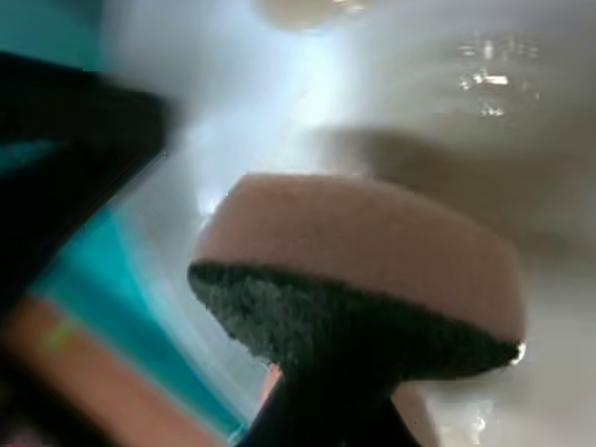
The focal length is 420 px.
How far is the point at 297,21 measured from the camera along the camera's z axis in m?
0.101

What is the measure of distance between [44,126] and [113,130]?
0.023 m

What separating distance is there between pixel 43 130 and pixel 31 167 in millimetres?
34

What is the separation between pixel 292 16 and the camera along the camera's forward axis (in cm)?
10.1

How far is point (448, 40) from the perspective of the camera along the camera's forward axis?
0.281ft

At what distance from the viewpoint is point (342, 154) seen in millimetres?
111

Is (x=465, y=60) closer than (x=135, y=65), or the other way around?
(x=465, y=60)

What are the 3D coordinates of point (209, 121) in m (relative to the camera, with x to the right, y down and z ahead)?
(-0.027, -0.031, 0.129)

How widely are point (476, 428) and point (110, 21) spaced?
169 mm

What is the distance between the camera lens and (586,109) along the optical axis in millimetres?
78

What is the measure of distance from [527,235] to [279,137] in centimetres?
6.9

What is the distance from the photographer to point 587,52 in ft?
0.243

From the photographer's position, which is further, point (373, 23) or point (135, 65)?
point (135, 65)

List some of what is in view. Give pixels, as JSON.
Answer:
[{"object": "sponge", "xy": [364, 267]}]

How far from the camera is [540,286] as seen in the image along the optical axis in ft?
0.325

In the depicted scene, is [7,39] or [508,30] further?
[7,39]

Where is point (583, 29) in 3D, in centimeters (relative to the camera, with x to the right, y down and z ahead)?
(5.3, -3.6, 7.3)

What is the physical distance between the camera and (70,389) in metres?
0.301
